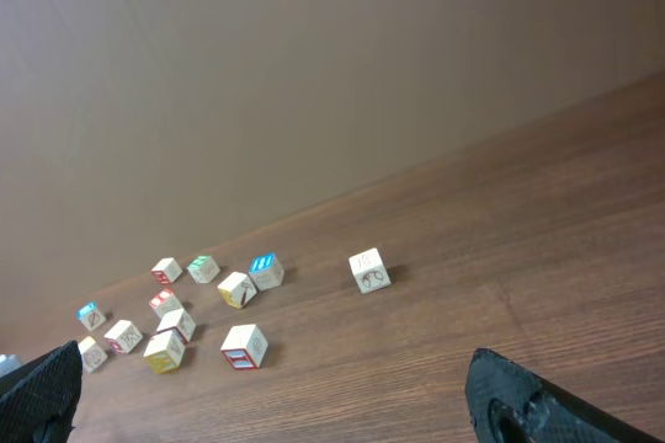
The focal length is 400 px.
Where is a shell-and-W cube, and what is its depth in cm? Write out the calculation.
Pixel: (266, 271)
Edges: (259, 257), (274, 287)
Size in the image = sqrt((274 - 259)^2 + (287 - 257)^2) = 34 px
Real size: about 4.0 cm
Distance from the camera = focal length * real size / size in the image = 400 * 4.0 / 34 = 47.1 cm
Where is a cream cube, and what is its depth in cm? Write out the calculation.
Pixel: (244, 348)
Edges: (234, 369), (256, 326)
Size in the image = sqrt((256 - 234)^2 + (369 - 326)^2) = 48 px
Real size: about 4.7 cm
Distance from the camera = focal length * real size / size in the image = 400 * 4.7 / 48 = 39.2 cm
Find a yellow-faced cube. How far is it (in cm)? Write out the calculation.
Pixel: (164, 351)
Edges: (156, 335), (173, 369)
Size in the image = sqrt((173 - 156)^2 + (369 - 335)^2) = 38 px
Real size: about 4.2 cm
Distance from the camera = focal length * real size / size in the image = 400 * 4.2 / 38 = 44.2 cm
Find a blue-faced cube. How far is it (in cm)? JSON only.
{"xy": [90, 315], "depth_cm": 61.6}
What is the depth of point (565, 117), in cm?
51.1
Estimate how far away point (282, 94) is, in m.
0.569
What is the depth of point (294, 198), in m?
0.639
